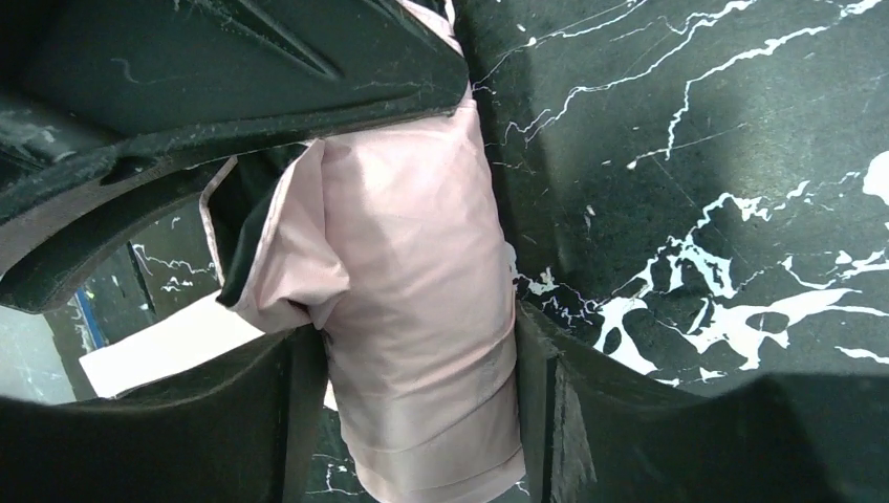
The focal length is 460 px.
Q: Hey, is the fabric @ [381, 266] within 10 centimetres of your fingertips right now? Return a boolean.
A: True
